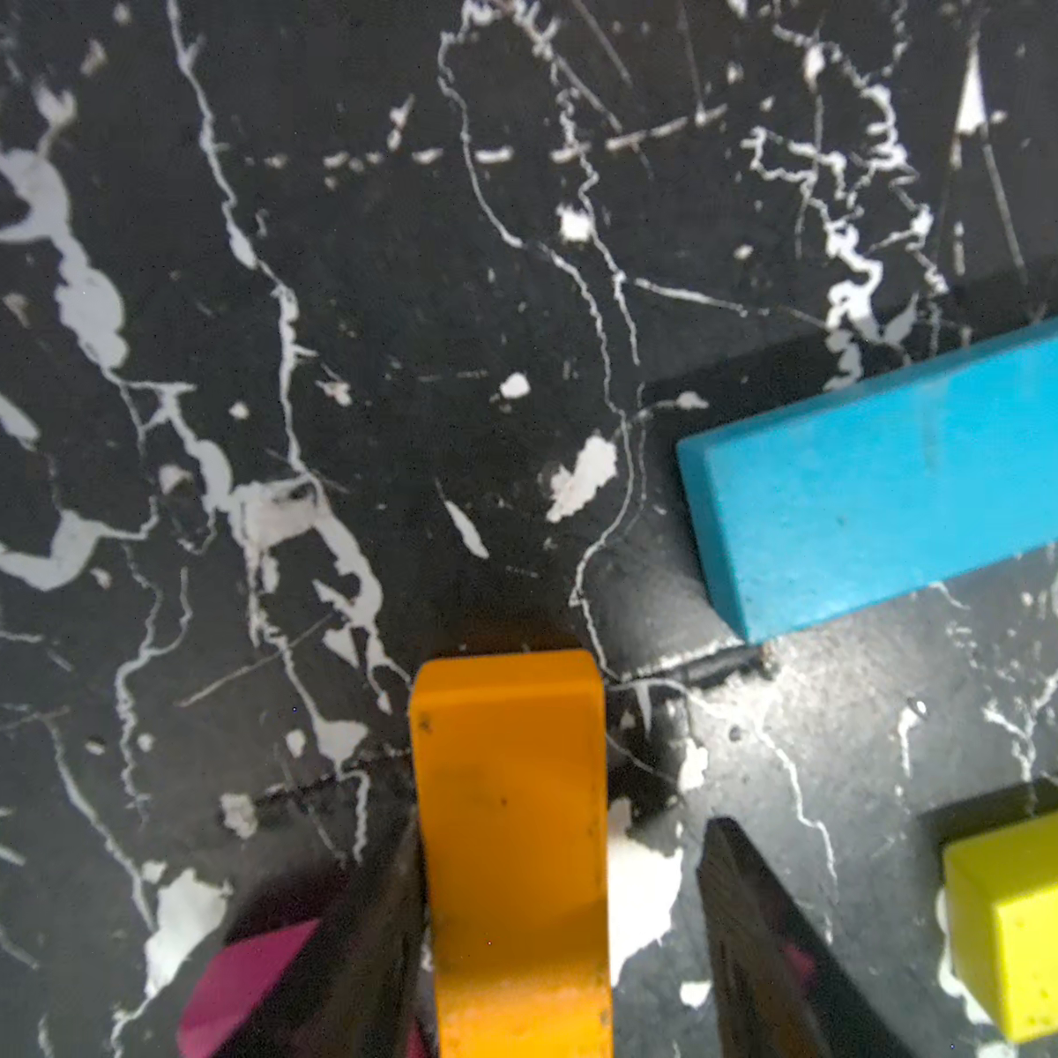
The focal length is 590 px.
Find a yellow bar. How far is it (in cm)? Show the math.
Location: (510, 718)
Endpoints: (426, 857), (606, 853)
Apparent size = √((606 - 426)² + (857 - 853)²) = 180 px
Real size ≈ 2.6 cm
Distance = focal length · real size / apparent size = 590 · 2.6 / 180 = 8.5 cm
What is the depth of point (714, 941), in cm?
8.8
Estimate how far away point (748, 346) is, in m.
0.094
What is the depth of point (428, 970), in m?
0.106
